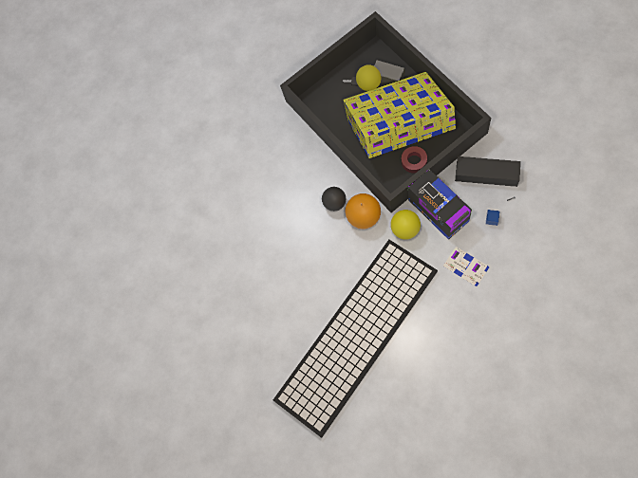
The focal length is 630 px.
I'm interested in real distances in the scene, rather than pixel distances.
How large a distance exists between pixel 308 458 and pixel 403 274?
1.434 feet

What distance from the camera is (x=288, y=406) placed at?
133.1cm

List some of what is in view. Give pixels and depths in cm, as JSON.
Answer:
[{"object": "block", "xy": [488, 171], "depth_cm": 141.0}, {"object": "ball", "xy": [333, 198], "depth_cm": 142.3}]

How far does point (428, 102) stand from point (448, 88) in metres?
0.095

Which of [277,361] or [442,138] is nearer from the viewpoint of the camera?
[277,361]

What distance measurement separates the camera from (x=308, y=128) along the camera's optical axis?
1.550 m

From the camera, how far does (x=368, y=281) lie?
1.390 meters

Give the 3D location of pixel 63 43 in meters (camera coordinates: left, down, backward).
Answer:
(0.695, -0.533, -1.738)

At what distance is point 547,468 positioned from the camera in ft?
4.060

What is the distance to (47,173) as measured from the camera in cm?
161.5

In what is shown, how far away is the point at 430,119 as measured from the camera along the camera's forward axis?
138.0cm

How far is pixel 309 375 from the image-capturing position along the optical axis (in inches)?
52.95

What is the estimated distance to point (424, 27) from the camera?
5.226ft

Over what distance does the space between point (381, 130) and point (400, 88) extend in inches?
6.12

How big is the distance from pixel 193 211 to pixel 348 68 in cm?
52.4

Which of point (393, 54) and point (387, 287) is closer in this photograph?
point (387, 287)

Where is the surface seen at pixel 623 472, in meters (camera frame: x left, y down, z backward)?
(-0.592, 0.455, -1.215)
